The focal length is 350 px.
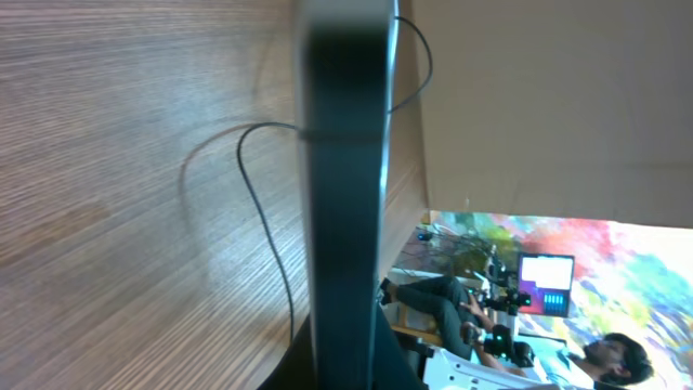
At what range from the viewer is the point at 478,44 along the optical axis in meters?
0.77

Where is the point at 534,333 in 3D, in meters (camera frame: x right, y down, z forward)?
(1.410, 1.029, 2.621)

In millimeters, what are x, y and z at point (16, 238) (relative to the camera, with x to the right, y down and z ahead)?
(-216, 28, 227)

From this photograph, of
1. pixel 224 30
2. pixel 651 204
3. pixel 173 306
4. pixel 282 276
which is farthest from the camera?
pixel 651 204

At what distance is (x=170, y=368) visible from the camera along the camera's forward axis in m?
0.33

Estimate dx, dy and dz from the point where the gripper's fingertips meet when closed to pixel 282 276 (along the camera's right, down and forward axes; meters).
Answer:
(-0.085, 0.073, 0.370)

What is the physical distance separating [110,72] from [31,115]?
0.207 ft

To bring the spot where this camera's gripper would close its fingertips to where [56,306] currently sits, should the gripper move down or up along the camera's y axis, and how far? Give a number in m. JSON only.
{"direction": "down", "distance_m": 0.045}

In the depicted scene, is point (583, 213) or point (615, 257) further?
point (615, 257)

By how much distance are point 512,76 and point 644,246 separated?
84.33 inches

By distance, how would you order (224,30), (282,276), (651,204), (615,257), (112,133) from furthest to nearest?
(615,257) → (651,204) → (282,276) → (224,30) → (112,133)

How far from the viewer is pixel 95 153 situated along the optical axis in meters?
0.26

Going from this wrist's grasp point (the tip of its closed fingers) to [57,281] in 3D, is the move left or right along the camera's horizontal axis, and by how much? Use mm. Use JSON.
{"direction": "left", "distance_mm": 206}

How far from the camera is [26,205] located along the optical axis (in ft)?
0.76

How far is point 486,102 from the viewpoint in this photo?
81.8cm

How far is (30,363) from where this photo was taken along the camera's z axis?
238mm

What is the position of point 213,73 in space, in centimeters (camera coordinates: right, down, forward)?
(-13.3, -12.3, 35.0)

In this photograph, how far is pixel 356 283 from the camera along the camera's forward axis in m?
0.05

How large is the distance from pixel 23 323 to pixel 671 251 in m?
2.93

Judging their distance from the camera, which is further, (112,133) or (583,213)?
(583,213)

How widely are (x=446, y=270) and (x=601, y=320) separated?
1215 millimetres

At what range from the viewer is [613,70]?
27.02 inches

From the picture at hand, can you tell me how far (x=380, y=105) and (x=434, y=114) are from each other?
0.89 meters

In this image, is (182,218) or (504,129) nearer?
(182,218)

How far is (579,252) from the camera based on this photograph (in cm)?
234.7

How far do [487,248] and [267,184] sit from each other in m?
2.29

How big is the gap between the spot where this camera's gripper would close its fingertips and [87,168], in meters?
0.26
